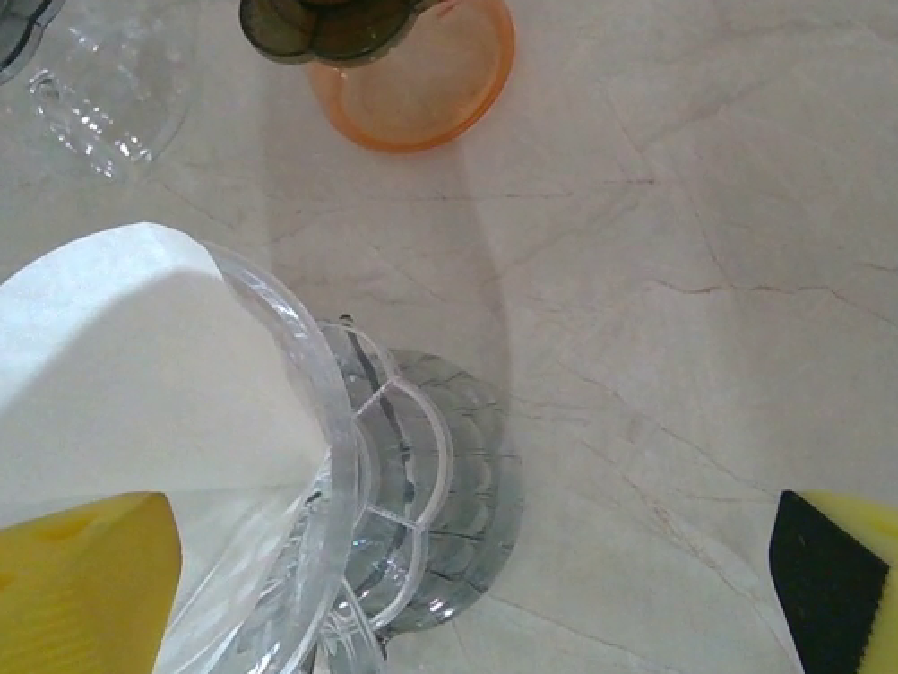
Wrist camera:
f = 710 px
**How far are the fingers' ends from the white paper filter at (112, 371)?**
It measures 10 centimetres.

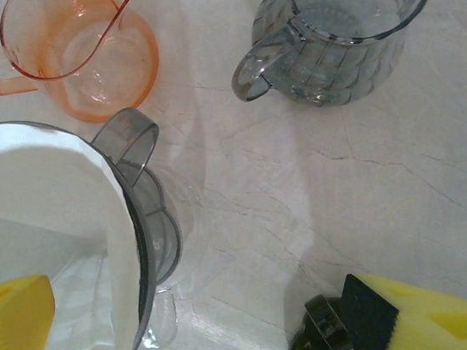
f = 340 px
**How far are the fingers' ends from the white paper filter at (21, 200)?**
It measures 8 centimetres.

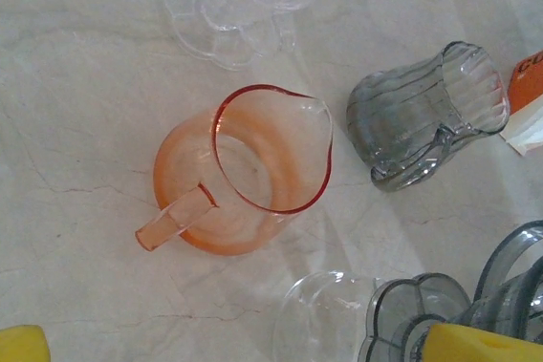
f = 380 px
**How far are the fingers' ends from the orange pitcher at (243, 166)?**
It measures 21 centimetres.

